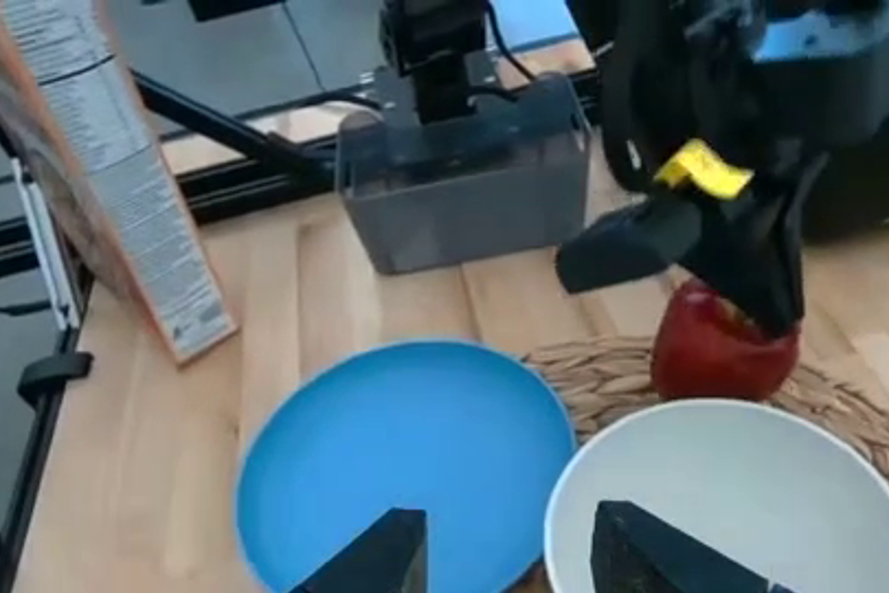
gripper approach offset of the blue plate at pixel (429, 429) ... 32 centimetres
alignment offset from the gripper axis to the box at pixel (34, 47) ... left: 24 centimetres / up: 10 centimetres
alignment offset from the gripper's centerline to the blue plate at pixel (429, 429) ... left: 2 centimetres / down: 12 centimetres
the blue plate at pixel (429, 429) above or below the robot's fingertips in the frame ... above
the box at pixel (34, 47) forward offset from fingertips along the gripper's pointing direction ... 33 centimetres
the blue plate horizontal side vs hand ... left
